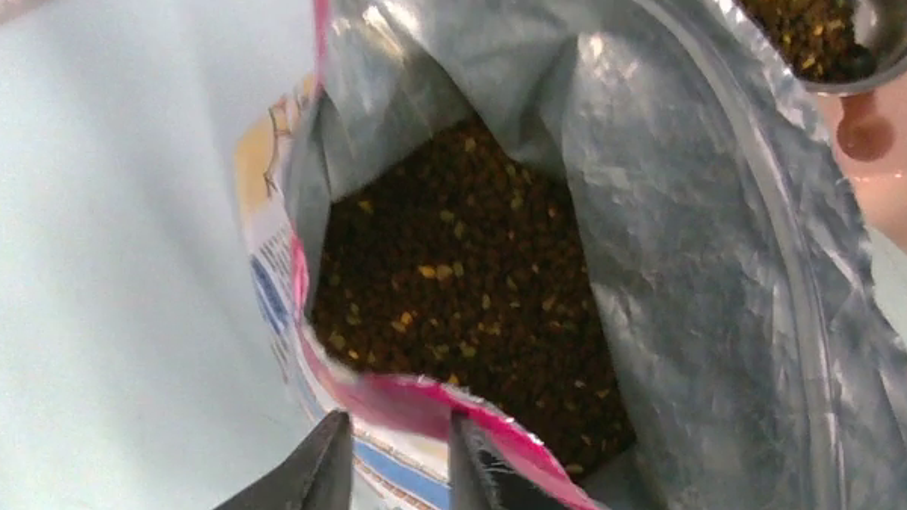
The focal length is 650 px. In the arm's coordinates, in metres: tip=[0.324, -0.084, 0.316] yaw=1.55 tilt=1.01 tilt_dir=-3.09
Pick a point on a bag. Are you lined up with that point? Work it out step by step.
Bag: at (629, 88)
Where the gripper would land if lowered straight down: (448, 426)
Error right in the picture ≈ 0.069 m
Error up in the picture ≈ 0.108 m
Picture right, in the arm's axes = (cos(yaw), sin(yaw)) = (cos(1.55), sin(1.55)) = (0.021, 1.000)
Picture up, in the arm's axes = (-sin(yaw), cos(yaw)) = (-1.000, 0.021)
Move = error right × picture right + error up × picture up = 0.069 × (0.021, 1.000) + 0.108 × (-1.000, 0.021) = (-0.107, 0.071) m
Target = tip + move = (0.324, -0.084) + (-0.107, 0.071) = (0.217, -0.013) m
Distance to move = √((-0.107)² + 0.071²) = 0.128 m
Lined up (within 0.02 m)? 0.128 ≥ 0.02, so no
